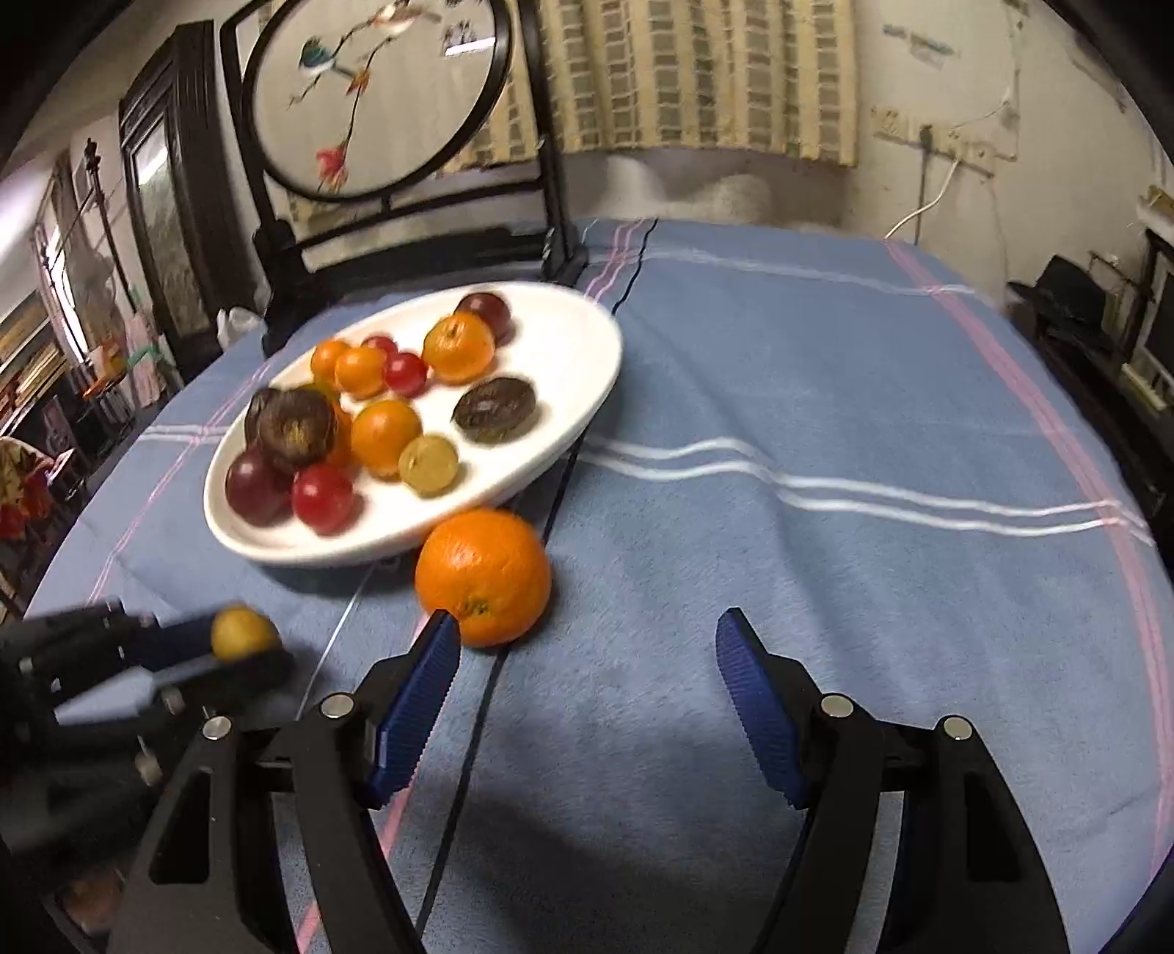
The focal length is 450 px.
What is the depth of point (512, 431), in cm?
22.0
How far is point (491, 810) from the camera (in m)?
0.110
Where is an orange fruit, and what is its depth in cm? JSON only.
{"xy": [483, 568], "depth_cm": 13.0}
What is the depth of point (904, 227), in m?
0.699
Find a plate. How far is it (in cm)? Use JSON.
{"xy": [569, 346], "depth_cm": 25.7}
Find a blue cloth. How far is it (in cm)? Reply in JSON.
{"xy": [829, 445], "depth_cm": 20.0}
